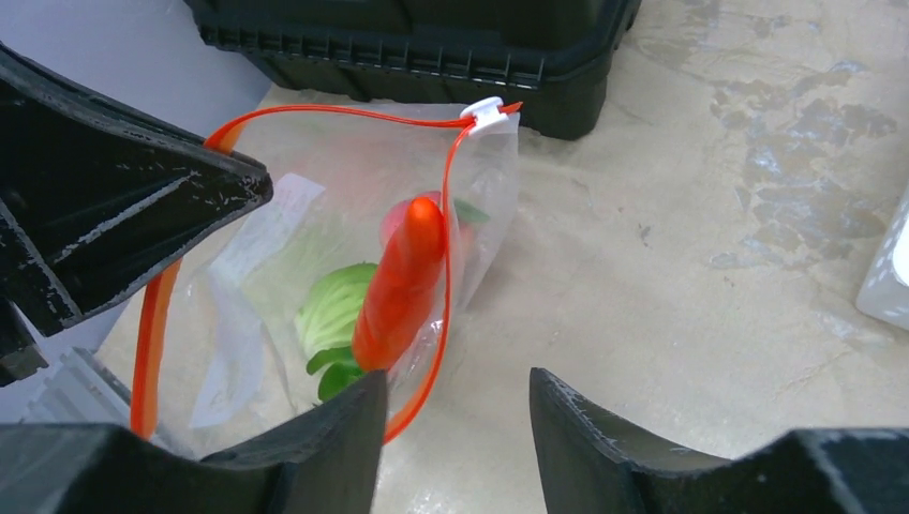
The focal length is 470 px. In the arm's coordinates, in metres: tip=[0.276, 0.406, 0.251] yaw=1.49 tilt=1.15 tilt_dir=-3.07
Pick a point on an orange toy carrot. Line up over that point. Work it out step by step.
Orange toy carrot: pixel (399, 300)
Where the gripper would land: (556, 419)
Offset right in the picture ≈ -0.038 m
Offset up in the picture ≈ 0.040 m
Picture right, in the arm's axes = (cos(yaw), sin(yaw)) = (cos(1.49), sin(1.49)) = (0.081, 0.997)
Picture up, in the arm's axes = (-sin(yaw), cos(yaw)) = (-0.997, 0.081)
Move = offset right × picture right + offset up × picture up = -0.038 × (0.081, 0.997) + 0.040 × (-0.997, 0.081) = (-0.043, -0.035) m
Target = tip + move = (0.276, 0.406) + (-0.043, -0.035) = (0.233, 0.371) m
Length of the move = √((-0.043)² + (-0.035)²) = 0.055 m
Lined up before the move (within 0.02 m)? 0.055 ≥ 0.02, so no
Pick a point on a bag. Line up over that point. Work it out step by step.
Bag: pixel (389, 177)
Where the gripper would land: (556, 419)
Offset right in the picture ≈ -0.146 m
Offset up in the picture ≈ 0.237 m
Picture right, in the arm's axes = (cos(yaw), sin(yaw)) = (cos(1.49), sin(1.49)) = (0.081, 0.997)
Picture up, in the arm's axes = (-sin(yaw), cos(yaw)) = (-0.997, 0.081)
Move = offset right × picture right + offset up × picture up = -0.146 × (0.081, 0.997) + 0.237 × (-0.997, 0.081) = (-0.248, -0.126) m
Target = tip + move = (0.276, 0.406) + (-0.248, -0.126) = (0.028, 0.280) m
Length of the move = √((-0.248)² + (-0.126)²) = 0.278 m
Lined up before the move (within 0.02 m)? 0.278 ≥ 0.02, so no
